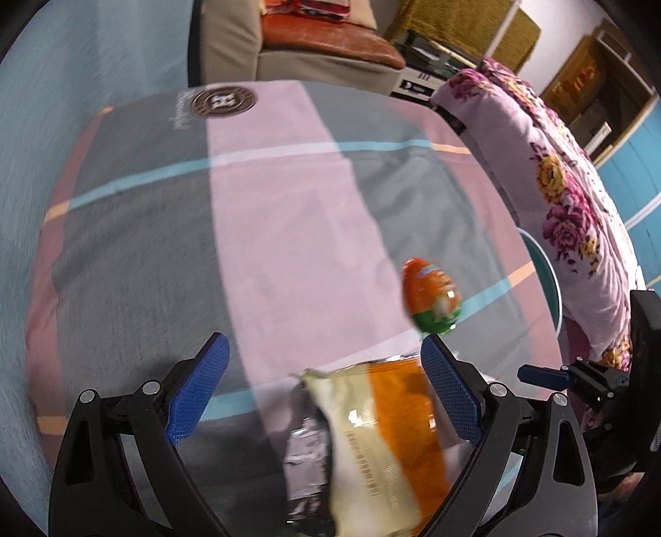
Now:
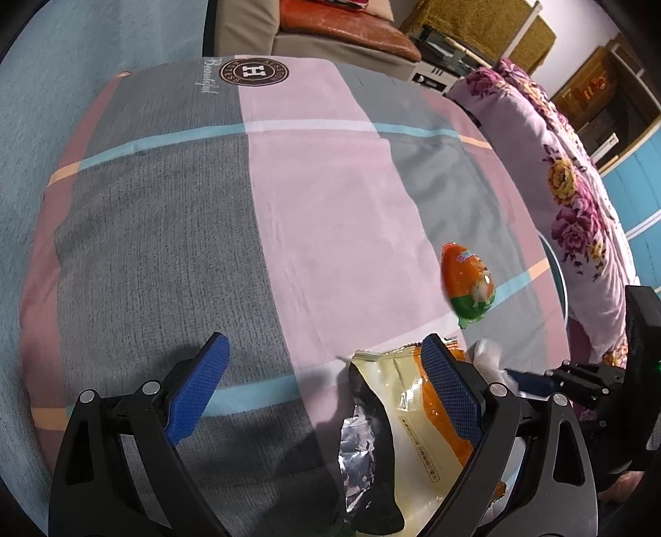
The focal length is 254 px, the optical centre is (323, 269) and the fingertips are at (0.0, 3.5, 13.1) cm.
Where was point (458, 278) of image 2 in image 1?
[418, 294]
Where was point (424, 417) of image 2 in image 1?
[373, 431]
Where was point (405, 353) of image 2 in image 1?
[358, 370]
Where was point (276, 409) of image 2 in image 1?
[235, 419]
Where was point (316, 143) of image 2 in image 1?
[277, 171]
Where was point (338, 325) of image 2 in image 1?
[291, 345]
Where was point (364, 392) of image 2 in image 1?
[313, 407]
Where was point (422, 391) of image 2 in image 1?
[374, 407]
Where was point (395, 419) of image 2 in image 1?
[340, 433]
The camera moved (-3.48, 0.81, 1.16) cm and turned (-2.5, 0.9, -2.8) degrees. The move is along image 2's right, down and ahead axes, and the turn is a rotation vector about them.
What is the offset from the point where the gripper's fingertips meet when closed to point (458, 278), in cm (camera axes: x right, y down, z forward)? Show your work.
Match in image 1: (418, 294)
Lens distortion: too large to triangulate
Depth ≈ 18.0 cm
Right of the camera ≈ 10.6 cm
Down from the camera ≈ 0.7 cm
From the fingertips = (right, down, depth) - fingertips = (10.6, 0.7, 18.0) - (0.0, 3.5, 13.1) = (10.6, -2.8, 4.9) cm
Between the fingers? no
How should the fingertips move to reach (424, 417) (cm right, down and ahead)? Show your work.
Match in image 1: (373, 431)
Lens distortion: too large to triangulate
Depth ≈ 11.9 cm
Right of the camera ≈ 5.8 cm
Down from the camera ≈ 8.5 cm
From the fingertips = (right, down, depth) - fingertips = (5.8, 8.5, 11.9) - (0.0, 3.5, 13.1) = (5.8, 5.0, -1.2) cm
Between the fingers? no
